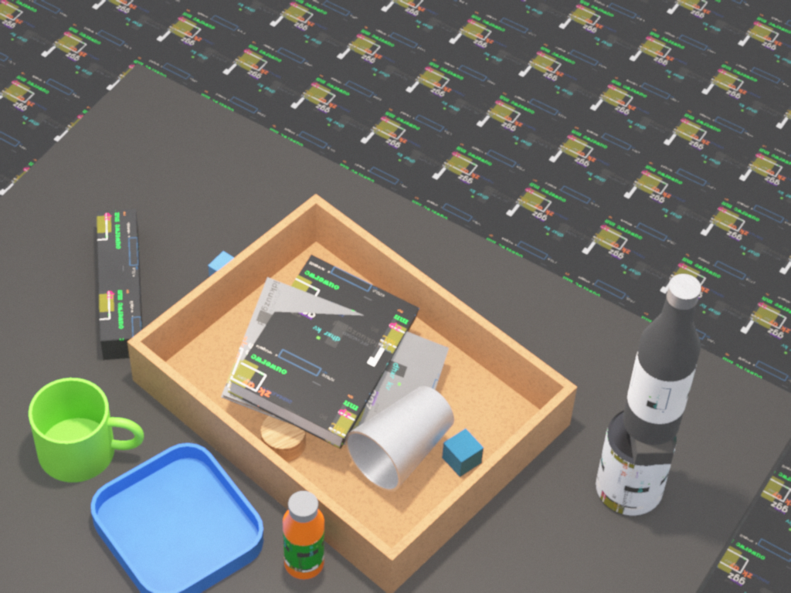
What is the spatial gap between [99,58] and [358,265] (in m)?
1.639

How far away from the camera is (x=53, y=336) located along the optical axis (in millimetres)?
2187

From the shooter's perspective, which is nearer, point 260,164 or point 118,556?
point 118,556

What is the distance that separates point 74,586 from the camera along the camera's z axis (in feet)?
6.531

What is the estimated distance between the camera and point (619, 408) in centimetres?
215.0

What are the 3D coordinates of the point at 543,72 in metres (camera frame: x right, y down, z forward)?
(0.293, -0.445, 3.740)

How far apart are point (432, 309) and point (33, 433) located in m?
0.476

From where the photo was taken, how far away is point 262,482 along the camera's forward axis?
2060mm

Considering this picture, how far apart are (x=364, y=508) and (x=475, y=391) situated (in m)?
0.201

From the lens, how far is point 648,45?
3.794m

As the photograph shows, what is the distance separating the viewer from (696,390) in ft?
7.115

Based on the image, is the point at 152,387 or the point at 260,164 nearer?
the point at 152,387

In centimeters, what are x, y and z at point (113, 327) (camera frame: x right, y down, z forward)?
(-32.2, 3.6, 214.9)

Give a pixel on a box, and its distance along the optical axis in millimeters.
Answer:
(118, 281), 2190 millimeters

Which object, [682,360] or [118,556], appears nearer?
[682,360]

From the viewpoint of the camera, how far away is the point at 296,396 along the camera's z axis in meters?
2.053

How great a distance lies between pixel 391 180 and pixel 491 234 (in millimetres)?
225

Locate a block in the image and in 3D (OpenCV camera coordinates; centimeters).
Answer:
[463,452], at (7.4, 17.1, 206.6)

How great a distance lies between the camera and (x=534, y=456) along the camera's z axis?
2.103 metres
